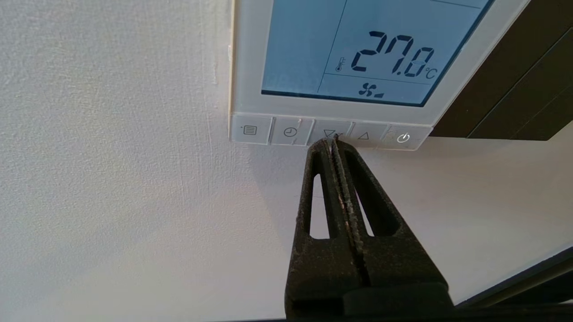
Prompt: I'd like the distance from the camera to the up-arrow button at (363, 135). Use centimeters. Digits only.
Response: 11.7

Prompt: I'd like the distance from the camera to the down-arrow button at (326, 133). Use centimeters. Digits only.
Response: 11.4

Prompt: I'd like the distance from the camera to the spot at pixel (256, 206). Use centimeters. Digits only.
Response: 17.0

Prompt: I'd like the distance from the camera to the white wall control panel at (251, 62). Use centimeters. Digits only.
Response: 8.8

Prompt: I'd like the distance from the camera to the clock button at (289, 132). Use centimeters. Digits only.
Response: 11.1

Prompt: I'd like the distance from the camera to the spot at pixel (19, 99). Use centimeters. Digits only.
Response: 9.9

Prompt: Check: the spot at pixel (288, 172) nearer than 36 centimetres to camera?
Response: yes

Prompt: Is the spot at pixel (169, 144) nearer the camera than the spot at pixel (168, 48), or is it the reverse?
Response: spot at pixel (168, 48)

